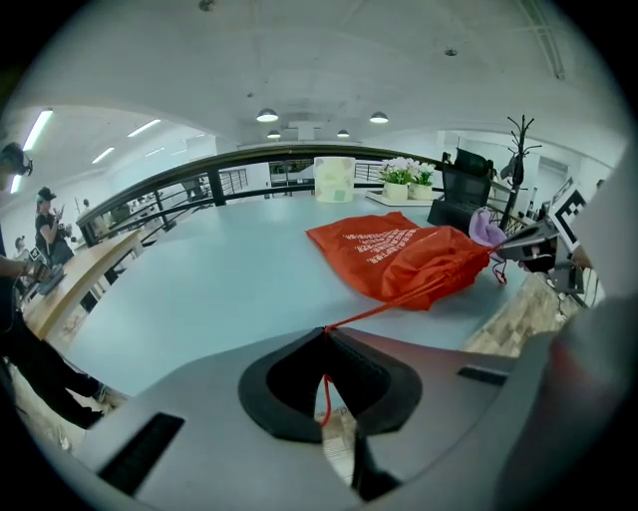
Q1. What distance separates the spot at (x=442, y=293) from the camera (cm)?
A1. 15.0cm

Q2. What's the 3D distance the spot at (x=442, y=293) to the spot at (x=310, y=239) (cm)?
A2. 26.1cm

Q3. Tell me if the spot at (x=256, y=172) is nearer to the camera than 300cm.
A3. no

